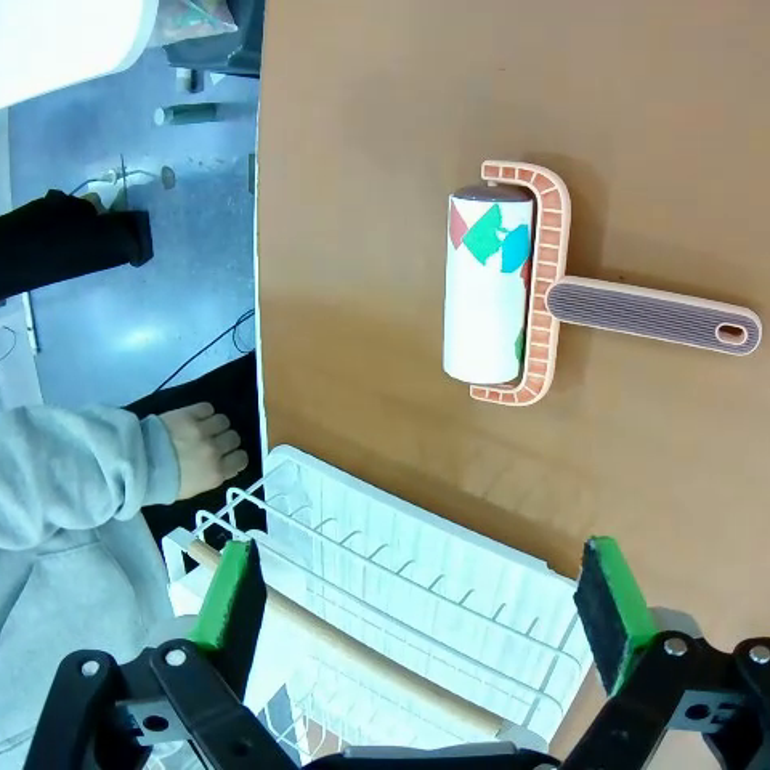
Does the roll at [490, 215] have a width below 3 centimetres? nope
Horizontal position check: is the lint roller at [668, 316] right or left of the roll in the image? right
